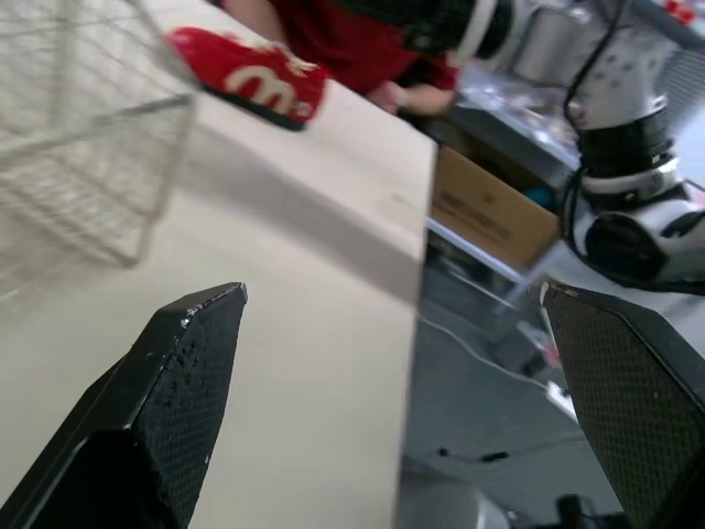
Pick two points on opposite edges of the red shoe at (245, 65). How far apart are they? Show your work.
Physical size ≈ 5.4 cm
Edges: (229, 100), (254, 46)
Apparent size = √((254 − 229)² + (100 − 46)²) = 60 px
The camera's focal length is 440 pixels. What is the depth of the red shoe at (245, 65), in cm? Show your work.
Depth = focal length × physical size / apparent size = 440 × 5.4 / 60 = 39.6 cm
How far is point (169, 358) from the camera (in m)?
0.064
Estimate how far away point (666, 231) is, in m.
0.312
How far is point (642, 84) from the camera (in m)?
0.290
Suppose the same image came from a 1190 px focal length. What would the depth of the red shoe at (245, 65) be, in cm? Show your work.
Depth = focal length × physical size / apparent size = 1190 × 5.4 / 60 = 107.1 cm
